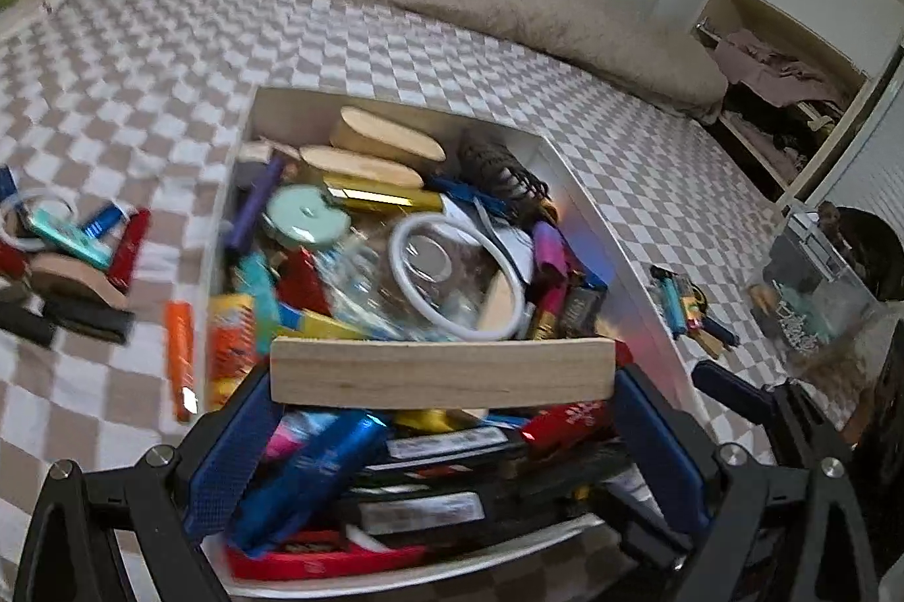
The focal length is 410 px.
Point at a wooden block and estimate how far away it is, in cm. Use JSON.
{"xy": [334, 373], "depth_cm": 10.0}
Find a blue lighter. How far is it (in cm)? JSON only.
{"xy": [275, 510], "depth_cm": 12.0}
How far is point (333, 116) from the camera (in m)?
0.299
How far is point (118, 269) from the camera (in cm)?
22.4
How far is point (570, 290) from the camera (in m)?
0.270
